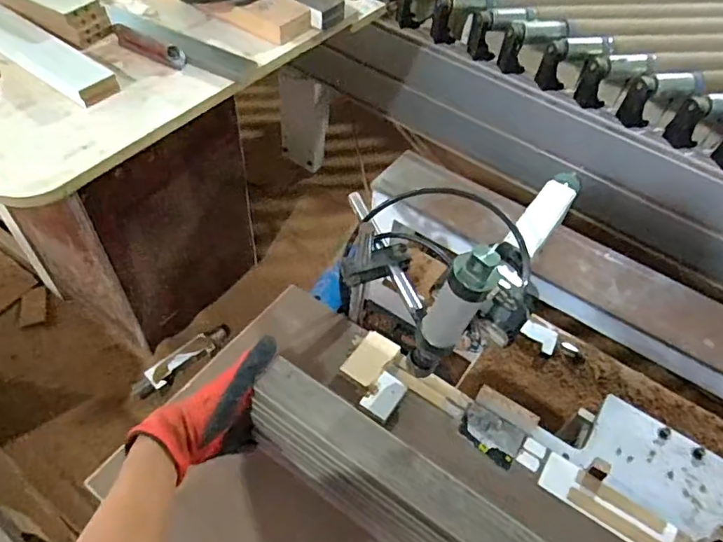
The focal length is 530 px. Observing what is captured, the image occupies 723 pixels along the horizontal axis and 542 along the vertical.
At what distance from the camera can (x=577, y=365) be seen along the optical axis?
1058 mm

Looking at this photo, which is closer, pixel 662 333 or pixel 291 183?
pixel 662 333

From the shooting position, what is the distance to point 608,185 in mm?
1386

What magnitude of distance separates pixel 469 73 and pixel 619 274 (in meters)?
0.758

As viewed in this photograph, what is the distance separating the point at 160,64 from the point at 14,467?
43.02 inches

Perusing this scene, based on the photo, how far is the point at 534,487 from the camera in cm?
65.8

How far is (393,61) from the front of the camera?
153.0 centimetres

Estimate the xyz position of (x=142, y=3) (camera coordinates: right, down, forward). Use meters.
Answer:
(-0.386, -0.472, 0.933)

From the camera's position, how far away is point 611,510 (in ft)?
2.127

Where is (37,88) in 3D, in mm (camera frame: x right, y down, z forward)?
(-464, -261, 758)

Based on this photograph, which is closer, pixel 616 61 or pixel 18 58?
pixel 18 58

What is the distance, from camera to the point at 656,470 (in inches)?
29.51

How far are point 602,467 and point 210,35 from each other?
883mm

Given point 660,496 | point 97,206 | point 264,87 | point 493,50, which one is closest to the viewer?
point 660,496

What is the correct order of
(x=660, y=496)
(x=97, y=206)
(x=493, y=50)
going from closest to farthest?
(x=660, y=496) < (x=97, y=206) < (x=493, y=50)

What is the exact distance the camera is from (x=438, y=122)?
1.576 meters

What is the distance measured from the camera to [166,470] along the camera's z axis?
1.510 ft

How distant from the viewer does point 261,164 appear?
2.156 meters

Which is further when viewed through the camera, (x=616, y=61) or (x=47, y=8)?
(x=616, y=61)

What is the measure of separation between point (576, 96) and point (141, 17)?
3.221 ft

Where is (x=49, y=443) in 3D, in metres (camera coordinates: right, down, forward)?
(-0.809, 0.448, 1.372)

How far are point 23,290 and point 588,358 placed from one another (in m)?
1.636

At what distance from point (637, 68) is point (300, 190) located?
124.7 centimetres
